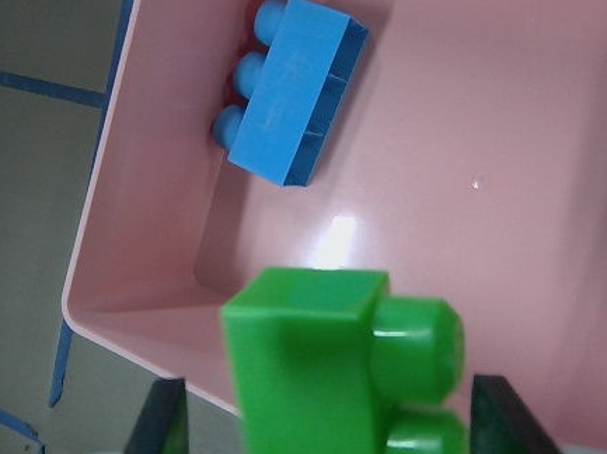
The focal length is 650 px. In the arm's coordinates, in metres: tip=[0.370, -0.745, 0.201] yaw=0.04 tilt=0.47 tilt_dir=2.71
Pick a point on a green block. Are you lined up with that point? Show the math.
Green block: at (346, 366)
Going straight down, the gripper lands at: (328, 410)
Gap right in the image ≈ 0.009 m
Gap up in the image ≈ 0.013 m
Image right, in the arm's axes = (cos(yaw), sin(yaw)) = (cos(0.04), sin(0.04)) = (0.999, 0.040)
Image up, in the arm's axes = (-sin(yaw), cos(yaw)) = (-0.040, 0.999)
Move = gap right × image right + gap up × image up = 0.009 × (0.999, 0.040) + 0.013 × (-0.040, 0.999) = (0.008, 0.013) m
Target = tip + move = (0.370, -0.745) + (0.008, 0.013) = (0.378, -0.732) m
Length of the move = √(0.008² + 0.013²) = 0.015 m
Lined up (within 0.02 m)? 0.015 < 0.02, so yes
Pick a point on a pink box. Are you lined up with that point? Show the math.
Pink box: at (523, 163)
Going straight down, the gripper lands at: (328, 410)
Gap right in the image ≈ 0.035 m
Gap up in the image ≈ 0.080 m
Image right, in the arm's axes = (cos(yaw), sin(yaw)) = (cos(0.04), sin(0.04)) = (0.999, 0.040)
Image up, in the arm's axes = (-sin(yaw), cos(yaw)) = (-0.040, 0.999)
Move = gap right × image right + gap up × image up = 0.035 × (0.999, 0.040) + 0.080 × (-0.040, 0.999) = (0.032, 0.081) m
Target = tip + move = (0.370, -0.745) + (0.032, 0.081) = (0.402, -0.664) m
Length of the move = √(0.032² + 0.081²) = 0.087 m
Lined up (within 0.02 m)? 0.087 ≥ 0.02, so no
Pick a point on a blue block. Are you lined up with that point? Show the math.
Blue block: at (293, 87)
Going straight down, the gripper lands at: (328, 410)
Gap right in the image ≈ -0.073 m
Gap up in the image ≈ 0.123 m
Image right, in the arm's axes = (cos(yaw), sin(yaw)) = (cos(0.04), sin(0.04)) = (0.999, 0.040)
Image up, in the arm's axes = (-sin(yaw), cos(yaw)) = (-0.040, 0.999)
Move = gap right × image right + gap up × image up = -0.073 × (0.999, 0.040) + 0.123 × (-0.040, 0.999) = (-0.078, 0.120) m
Target = tip + move = (0.370, -0.745) + (-0.078, 0.120) = (0.292, -0.625) m
Length of the move = √((-0.078)² + 0.120²) = 0.143 m
Lined up (within 0.02 m)? 0.143 ≥ 0.02, so no
